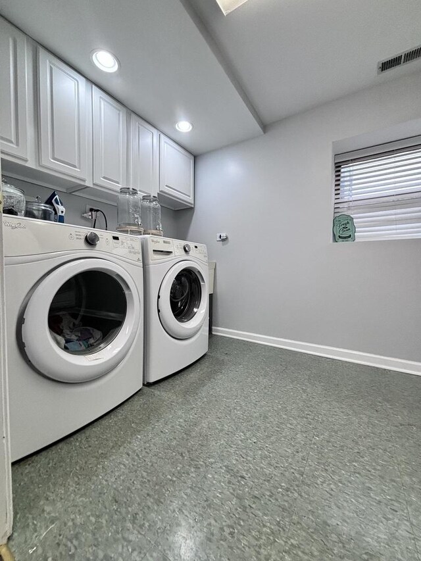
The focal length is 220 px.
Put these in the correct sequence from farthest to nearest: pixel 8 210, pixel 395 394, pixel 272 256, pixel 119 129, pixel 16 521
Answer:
pixel 272 256 > pixel 119 129 > pixel 395 394 > pixel 8 210 > pixel 16 521

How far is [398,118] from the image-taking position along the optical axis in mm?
1548

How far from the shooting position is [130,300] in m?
1.15

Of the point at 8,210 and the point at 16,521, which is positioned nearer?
the point at 16,521

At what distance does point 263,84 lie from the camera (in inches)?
62.6

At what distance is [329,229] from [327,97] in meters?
1.03

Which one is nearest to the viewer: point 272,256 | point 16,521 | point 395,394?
point 16,521

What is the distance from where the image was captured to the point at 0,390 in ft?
1.71

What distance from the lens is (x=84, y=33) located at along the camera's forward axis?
3.83 feet

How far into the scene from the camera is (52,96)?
128 cm

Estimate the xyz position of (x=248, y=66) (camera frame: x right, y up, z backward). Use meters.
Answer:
(0.26, 1.44, -1.46)

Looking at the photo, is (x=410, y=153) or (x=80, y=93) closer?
(x=80, y=93)

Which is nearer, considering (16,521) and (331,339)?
(16,521)

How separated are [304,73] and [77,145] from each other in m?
1.62

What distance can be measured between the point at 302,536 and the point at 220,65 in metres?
2.17

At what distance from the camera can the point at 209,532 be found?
58 centimetres

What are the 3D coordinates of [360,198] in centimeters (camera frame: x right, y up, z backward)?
(133, 73, -192)

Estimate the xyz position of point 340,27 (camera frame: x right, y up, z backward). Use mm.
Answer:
(729, 1422, -1211)

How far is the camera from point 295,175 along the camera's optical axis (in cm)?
191

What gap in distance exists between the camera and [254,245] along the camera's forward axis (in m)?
2.13

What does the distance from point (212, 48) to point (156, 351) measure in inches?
71.6

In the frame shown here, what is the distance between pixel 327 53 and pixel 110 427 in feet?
8.01

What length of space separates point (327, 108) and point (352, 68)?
1.03 feet
